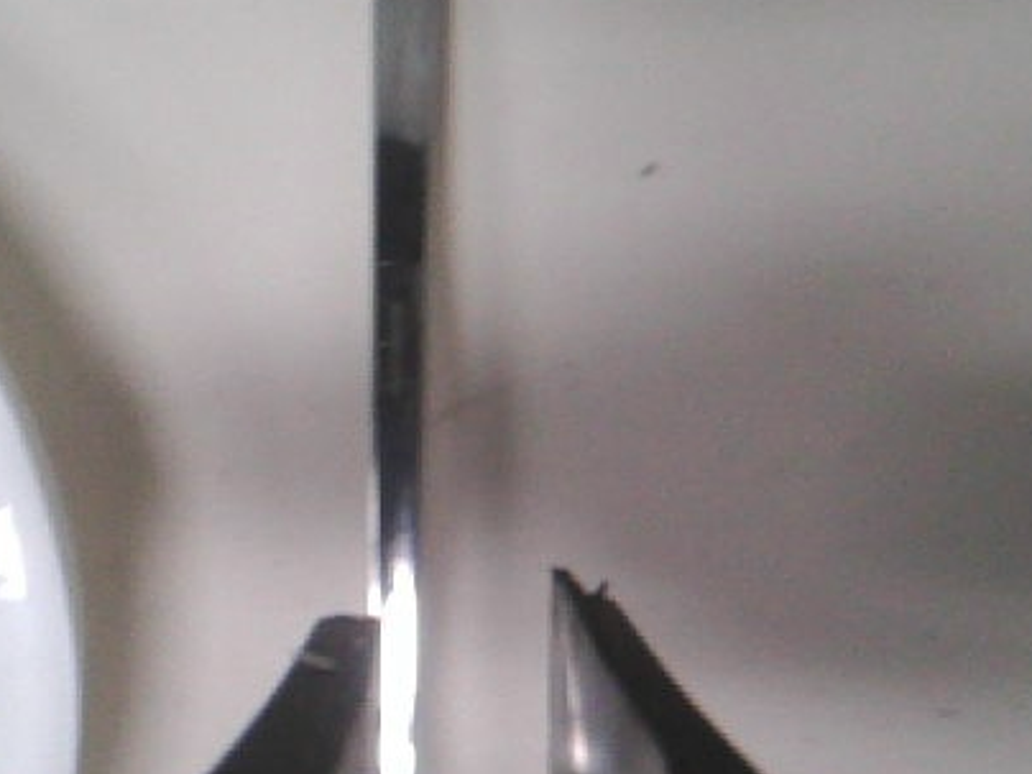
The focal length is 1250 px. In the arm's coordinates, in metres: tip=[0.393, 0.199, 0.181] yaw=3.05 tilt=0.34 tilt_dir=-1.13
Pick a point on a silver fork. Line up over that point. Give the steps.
Silver fork: pixel (397, 443)
Going straight down, the gripper lands at: (552, 563)
Error right in the picture ≈ -0.021 m
Error up in the picture ≈ 0.017 m
Picture right, in the arm's axes = (cos(yaw), sin(yaw)) = (cos(3.05), sin(3.05)) = (-0.996, 0.091)
Picture up, in the arm's axes = (-sin(yaw), cos(yaw)) = (-0.091, -0.996)
Move = error right × picture right + error up × picture up = -0.021 × (-0.996, 0.091) + 0.017 × (-0.091, -0.996) = (0.019, -0.019) m
Goal = tip + move = (0.393, 0.199) + (0.019, -0.019) = (0.412, 0.180) m
Distance to move = √(0.019² + (-0.019)²) = 0.027 m
Lined up before moving (within 0.02 m)? 0.027 ≥ 0.02, so no
